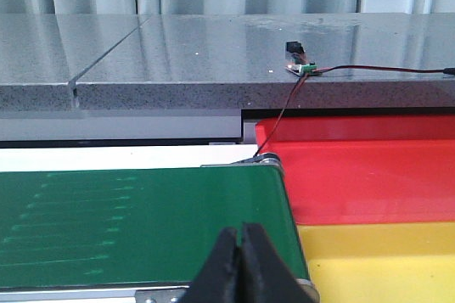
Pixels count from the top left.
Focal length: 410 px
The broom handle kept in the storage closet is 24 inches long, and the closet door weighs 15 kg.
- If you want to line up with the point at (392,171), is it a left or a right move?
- Right
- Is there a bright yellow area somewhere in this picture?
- Yes, at the lower right.
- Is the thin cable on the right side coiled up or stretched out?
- Stretched out.
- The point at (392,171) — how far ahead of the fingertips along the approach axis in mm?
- ~367 mm
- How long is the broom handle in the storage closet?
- The broom handle is 24 inches long.
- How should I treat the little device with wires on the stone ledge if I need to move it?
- Lift it gently by its body and avoid tugging on the wires.
